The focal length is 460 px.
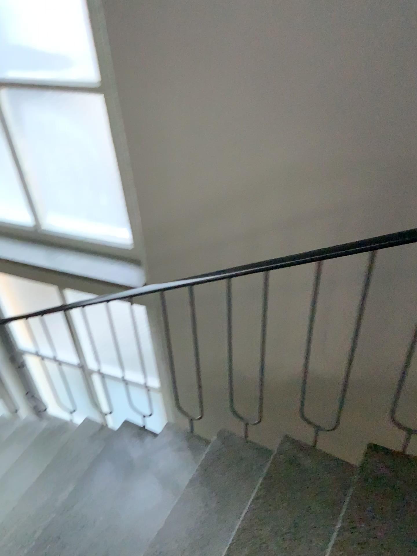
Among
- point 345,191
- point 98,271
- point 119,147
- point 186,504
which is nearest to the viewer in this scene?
point 345,191

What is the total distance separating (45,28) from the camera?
194cm

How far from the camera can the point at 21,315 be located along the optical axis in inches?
129

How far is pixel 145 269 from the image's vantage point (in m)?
2.25

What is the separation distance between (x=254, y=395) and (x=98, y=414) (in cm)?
106

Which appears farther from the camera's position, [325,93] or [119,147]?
[119,147]

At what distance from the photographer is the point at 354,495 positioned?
1474mm

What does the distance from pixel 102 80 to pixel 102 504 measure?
1863 mm

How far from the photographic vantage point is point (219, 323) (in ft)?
7.48

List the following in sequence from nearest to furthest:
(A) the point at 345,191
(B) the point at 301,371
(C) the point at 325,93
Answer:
(C) the point at 325,93 → (A) the point at 345,191 → (B) the point at 301,371

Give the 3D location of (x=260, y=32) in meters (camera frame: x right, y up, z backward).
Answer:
(0.16, 0.72, -1.40)

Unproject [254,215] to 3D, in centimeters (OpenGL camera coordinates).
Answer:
(18, 22, -181)

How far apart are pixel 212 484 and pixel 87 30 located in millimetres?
1896

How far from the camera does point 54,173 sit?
7.93 feet

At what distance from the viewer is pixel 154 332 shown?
2.56 metres

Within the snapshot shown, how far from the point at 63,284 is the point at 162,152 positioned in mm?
1274

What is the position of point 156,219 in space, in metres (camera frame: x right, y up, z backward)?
(-0.22, 0.23, -2.01)

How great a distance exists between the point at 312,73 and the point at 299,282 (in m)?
0.84

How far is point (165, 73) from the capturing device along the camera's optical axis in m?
1.60

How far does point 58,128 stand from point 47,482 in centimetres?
185

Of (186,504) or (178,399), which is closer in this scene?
(186,504)

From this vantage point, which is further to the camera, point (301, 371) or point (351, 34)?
point (301, 371)

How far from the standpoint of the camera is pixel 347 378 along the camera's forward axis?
216cm
